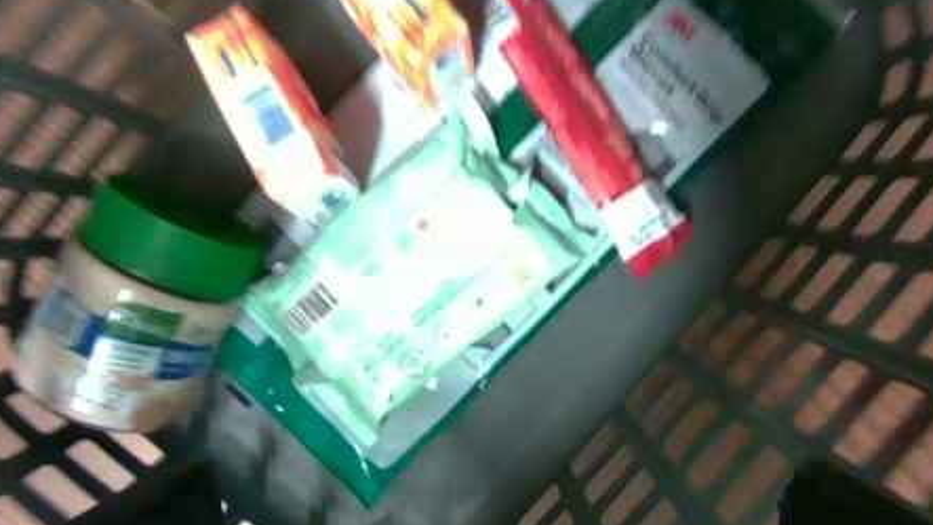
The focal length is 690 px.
- If you stood in front of the camera facing into its lens, which hand would be on the side of the green lid: left or right?
- right
- In the camera view, which side of the red package, left or right, faces away from the gripper?
- right
- If x increases rightward in the image, is the image x of the red package minus the image x of the green lid negative or positive?
- positive
